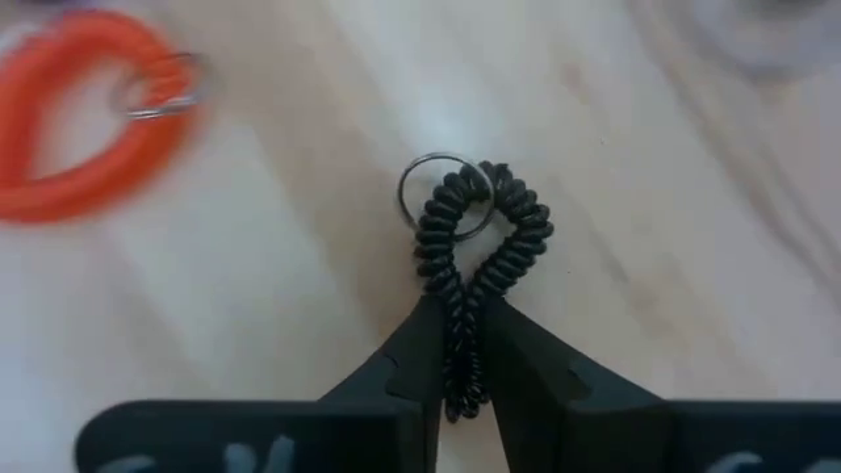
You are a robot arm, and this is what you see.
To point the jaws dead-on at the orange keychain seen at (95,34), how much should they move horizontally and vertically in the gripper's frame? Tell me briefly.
Shift 9.2cm to the left and 6.6cm up.

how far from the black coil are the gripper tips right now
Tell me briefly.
0.4cm.

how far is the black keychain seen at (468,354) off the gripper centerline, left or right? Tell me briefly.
Around 0.1cm to the right.

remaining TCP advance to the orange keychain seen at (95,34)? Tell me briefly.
2.1cm from the fingertips.

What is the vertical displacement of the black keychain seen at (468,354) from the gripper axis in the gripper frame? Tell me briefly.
0.8cm down in the tool frame.

